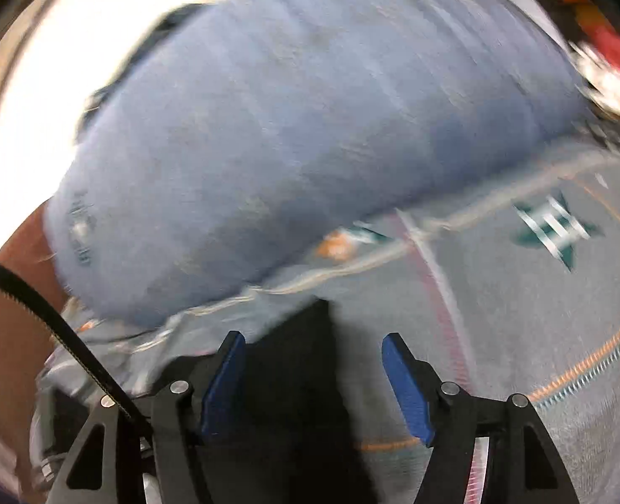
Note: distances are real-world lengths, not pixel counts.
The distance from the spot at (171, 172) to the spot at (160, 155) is 3.8 cm.
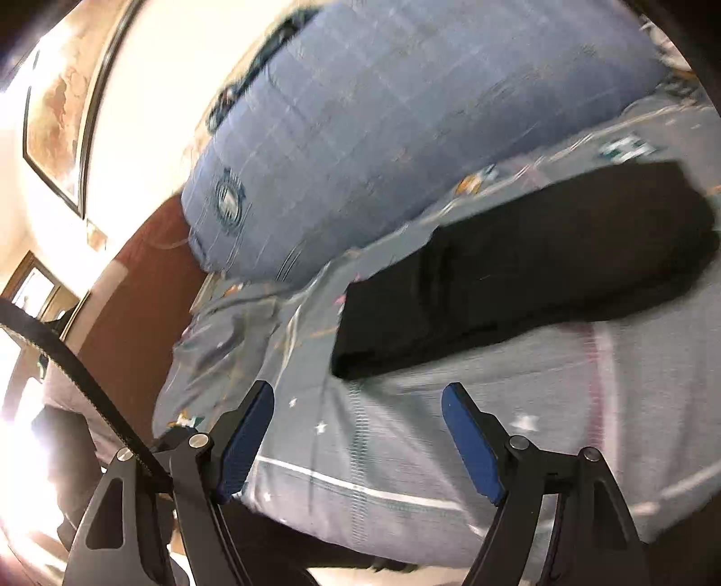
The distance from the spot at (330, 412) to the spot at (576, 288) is 29.5 cm.
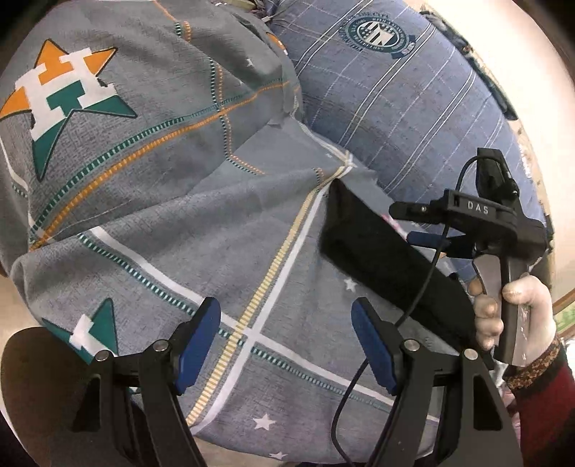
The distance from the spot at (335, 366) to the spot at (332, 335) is 2.9 cm.
